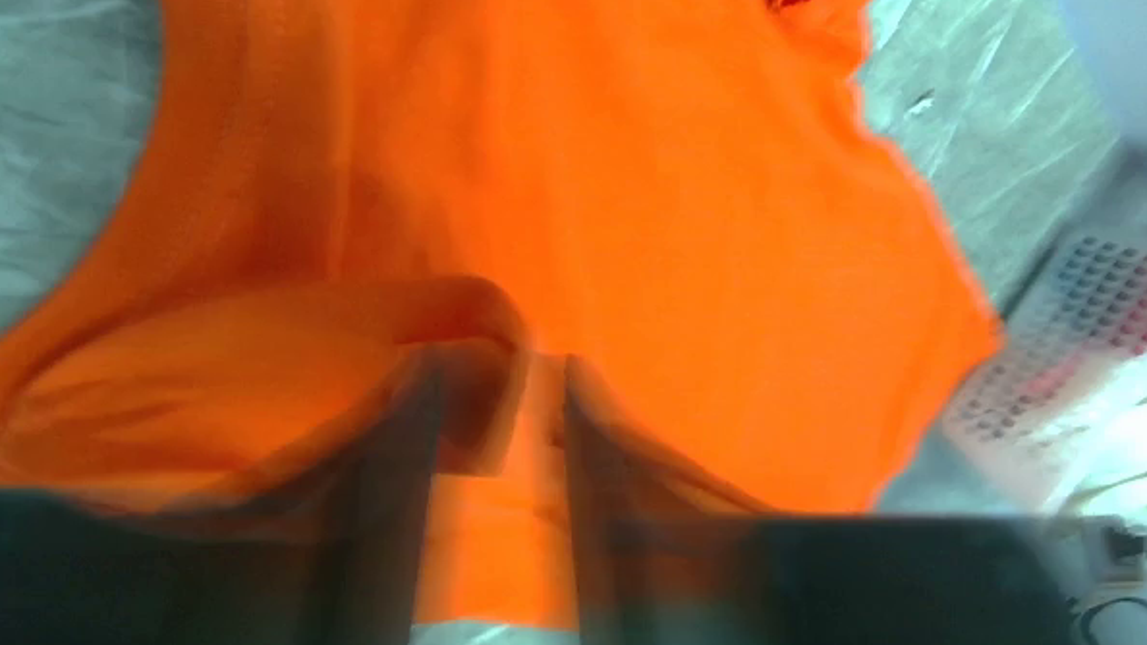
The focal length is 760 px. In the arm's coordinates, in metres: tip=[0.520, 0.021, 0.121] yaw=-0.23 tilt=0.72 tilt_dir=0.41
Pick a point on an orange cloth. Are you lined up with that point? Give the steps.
Orange cloth: at (508, 103)
Where the gripper would land, going straight down: (320, 210)
Gap right in the picture ≈ 0.064 m
Gap up in the picture ≈ 0.023 m
Picture right, in the arm's axes = (cos(yaw), sin(yaw)) = (cos(-0.23), sin(-0.23)) = (0.974, -0.228)
Picture up, in the arm's axes = (-sin(yaw), cos(yaw)) = (0.228, 0.974)
Move = gap right × picture right + gap up × picture up = 0.064 × (0.974, -0.228) + 0.023 × (0.228, 0.974) = (0.068, 0.008) m
New position = tip + move = (0.520, 0.021) + (0.068, 0.008) = (0.588, 0.029) m
Length of the move = √(0.068² + 0.008²) = 0.068 m
Lined up (within 0.02 m)? 0.068 ≥ 0.02, so no
